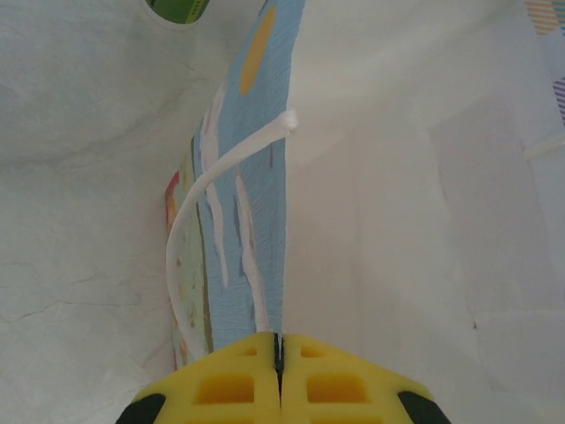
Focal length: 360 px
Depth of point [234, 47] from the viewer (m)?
0.418 meters
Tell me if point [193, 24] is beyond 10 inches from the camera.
yes
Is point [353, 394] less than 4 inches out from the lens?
yes
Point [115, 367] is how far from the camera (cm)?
29.0 centimeters
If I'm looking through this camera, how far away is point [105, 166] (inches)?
12.7 inches
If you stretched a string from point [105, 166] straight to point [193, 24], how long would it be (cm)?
19.3 centimeters
